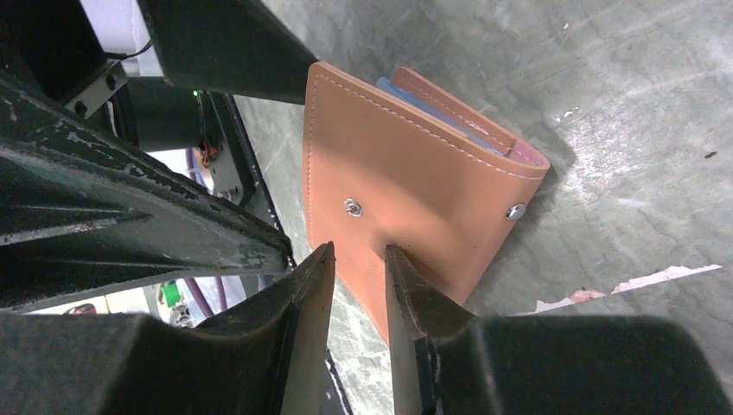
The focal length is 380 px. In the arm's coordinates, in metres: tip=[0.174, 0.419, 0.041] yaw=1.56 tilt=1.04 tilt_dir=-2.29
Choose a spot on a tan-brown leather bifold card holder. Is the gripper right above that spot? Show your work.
Tan-brown leather bifold card holder: pixel (423, 177)
Where the gripper would land: (374, 248)
Offset right in the image ≈ 0.030 m
Offset up in the image ≈ 0.034 m
Image right, in the arm's axes = (cos(yaw), sin(yaw)) = (cos(1.56), sin(1.56)) = (0.011, 1.000)
Image up, in the arm's axes = (-sin(yaw), cos(yaw)) = (-1.000, 0.011)
Move = offset right × image right + offset up × image up = 0.030 × (0.011, 1.000) + 0.034 × (-1.000, 0.011) = (-0.034, 0.030) m
Target = tip + move = (0.174, 0.419) + (-0.034, 0.030) = (0.140, 0.449) m
Length of the move = √((-0.034)² + 0.030²) = 0.045 m
Lined up (within 0.02 m)? 0.045 ≥ 0.02, so no
